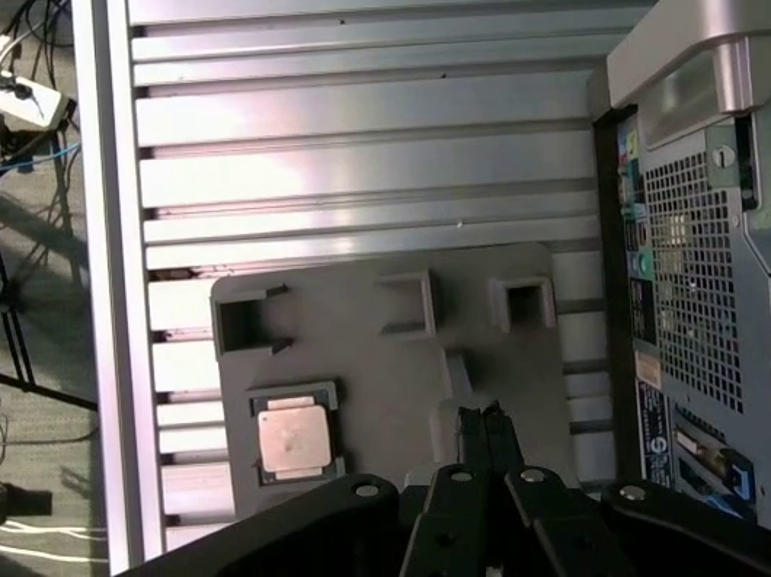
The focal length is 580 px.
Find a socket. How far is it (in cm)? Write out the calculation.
Position in the image: (25, 99)
Edge pixels: (17, 117), (30, 82)
Apparent span = sqrt((30 - 17)^2 + (117 - 82)^2) = 37 px
Physical span: about 7.8 cm
Depth = focal length * physical span / apparent span = 580 * 7.8 / 37 = 122.3 cm
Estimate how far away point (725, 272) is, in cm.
24.0
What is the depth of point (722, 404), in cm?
25.0
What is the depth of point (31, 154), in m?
1.19
